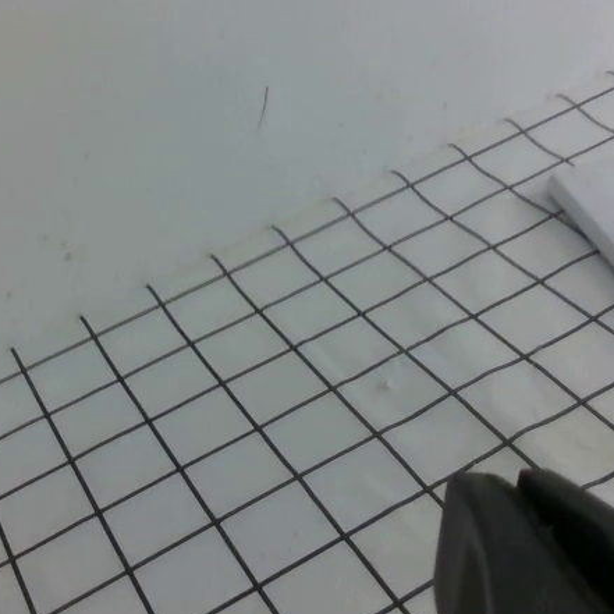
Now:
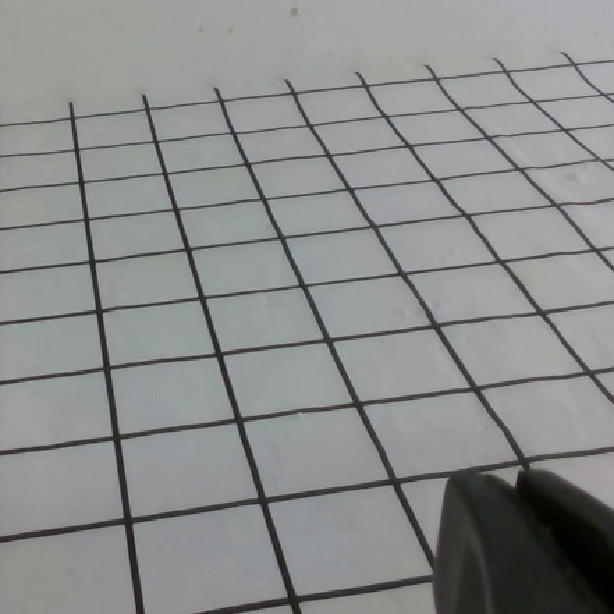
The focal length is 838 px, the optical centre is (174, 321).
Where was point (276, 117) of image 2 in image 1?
[84, 374]
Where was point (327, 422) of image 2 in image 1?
out of view
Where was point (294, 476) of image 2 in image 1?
out of view
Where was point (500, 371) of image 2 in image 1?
out of view
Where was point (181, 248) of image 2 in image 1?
out of view
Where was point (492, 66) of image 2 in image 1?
[272, 235]
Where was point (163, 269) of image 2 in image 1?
out of view
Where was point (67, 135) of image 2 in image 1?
out of view
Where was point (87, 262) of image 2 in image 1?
out of view
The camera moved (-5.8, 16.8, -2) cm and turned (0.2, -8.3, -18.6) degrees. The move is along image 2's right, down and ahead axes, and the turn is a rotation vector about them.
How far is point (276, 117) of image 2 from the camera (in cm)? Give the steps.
Match in image 1: (84, 374)
Lens distortion: small
Corrected for the turn = (84, 374) rotated by (-0.2, 8.3, 18.6) degrees = (191, 365)
Parallax in y = 365 - 117 = 248 px
Pixels from centre = 365 - 321 = 44 px
Depth = (focal length * move down - pixels from centre * move ahead) / parallax = (838 * 16.8 - 44 * (-2)) / 248 = (14078.4 - (-88)) / 248 = 14166.4 / 248 = 57.1 cm
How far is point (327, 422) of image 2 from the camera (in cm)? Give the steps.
Match in image 1: out of view, so can't triangulate
Estimated depth: about 35.0 cm
